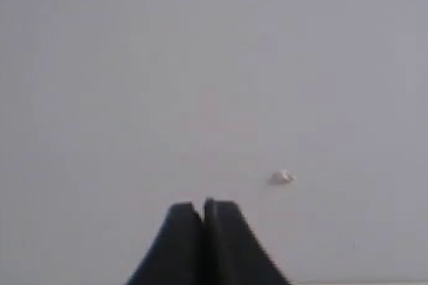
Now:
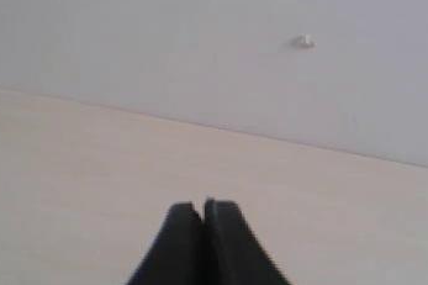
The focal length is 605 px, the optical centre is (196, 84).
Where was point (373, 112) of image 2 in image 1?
[367, 237]
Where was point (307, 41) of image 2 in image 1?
[285, 176]
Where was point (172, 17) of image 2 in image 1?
[143, 183]
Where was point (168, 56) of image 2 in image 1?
[147, 222]
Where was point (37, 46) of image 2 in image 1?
[12, 241]
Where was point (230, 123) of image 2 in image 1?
hidden
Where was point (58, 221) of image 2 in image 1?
out of view
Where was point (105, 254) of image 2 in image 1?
out of view
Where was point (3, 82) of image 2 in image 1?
out of view
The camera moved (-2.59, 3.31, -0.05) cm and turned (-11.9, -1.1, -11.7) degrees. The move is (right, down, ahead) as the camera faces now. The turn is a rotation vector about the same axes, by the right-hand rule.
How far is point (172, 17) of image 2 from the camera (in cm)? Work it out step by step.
In image 1: (143, 183)
Lens distortion: small
Without the rotation = (143, 183) rotated by (11.9, 1.1, 11.7) degrees = (149, 46)
Parallax in y = 46 - 17 = 29 px
Pixels from centre = 46 - 84 = -38 px
Depth = (focal length × move down - pixels from centre × move ahead) / parallax = (605 × 3.31 - (-38) × (-0.05)) / 29 = (2002.55 - 1.9) / 29 = 2000.65 / 29 = 69.0 cm
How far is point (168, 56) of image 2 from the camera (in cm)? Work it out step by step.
In image 1: (147, 222)
Lens distortion: small
Without the rotation = (147, 222) rotated by (11.9, 1.1, 11.7) degrees = (146, 84)
Parallax in y = 84 - 56 = 28 px
Pixels from centre = 84 - 84 = 0 px
Depth = (focal length × move down - pixels from centre × move ahead) / parallax = (605 × 3.31 - 0 × (-0.05)) / 28 = (2002.55 - 0) / 28 = 2002.55 / 28 = 71.5 cm
